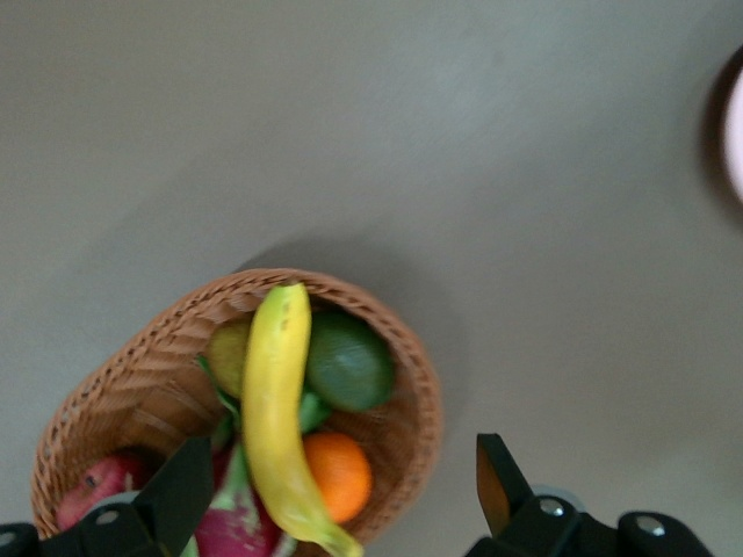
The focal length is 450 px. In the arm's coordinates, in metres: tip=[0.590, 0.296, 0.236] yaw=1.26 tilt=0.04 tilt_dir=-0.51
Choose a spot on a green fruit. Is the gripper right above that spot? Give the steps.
Green fruit: pixel (350, 360)
Spot straight below the gripper: (359, 324)
Error right in the picture ≈ -0.006 m
Error up in the picture ≈ -0.024 m
Picture right, in the arm's axes = (cos(yaw), sin(yaw)) = (cos(1.26), sin(1.26)) = (0.306, 0.952)
Picture up, in the arm's axes = (-sin(yaw), cos(yaw)) = (-0.952, 0.306)
Move = error right × picture right + error up × picture up = -0.006 × (0.306, 0.952) + (-0.024) × (-0.952, 0.306) = (0.021, -0.013) m
Target = tip + move = (0.590, 0.296) + (0.021, -0.013) = (0.611, 0.283) m
Distance to move = √(0.021² + (-0.013)²) = 0.025 m
Lined up (within 0.02 m)? 0.025 ≥ 0.02, so no
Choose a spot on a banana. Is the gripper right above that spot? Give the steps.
Banana: pixel (285, 484)
Spot straight below the gripper: (359, 324)
Error right in the picture ≈ -0.051 m
Error up in the picture ≈ -0.100 m
Picture right, in the arm's axes = (cos(yaw), sin(yaw)) = (cos(1.26), sin(1.26)) = (0.306, 0.952)
Picture up, in the arm's axes = (-sin(yaw), cos(yaw)) = (-0.952, 0.306)
Move = error right × picture right + error up × picture up = -0.051 × (0.306, 0.952) + (-0.100) × (-0.952, 0.306) = (0.080, -0.079) m
Target = tip + move = (0.590, 0.296) + (0.080, -0.079) = (0.670, 0.217) m
Distance to move = √(0.080² + (-0.079)²) = 0.112 m
Lined up (within 0.02 m)? 0.112 ≥ 0.02, so no
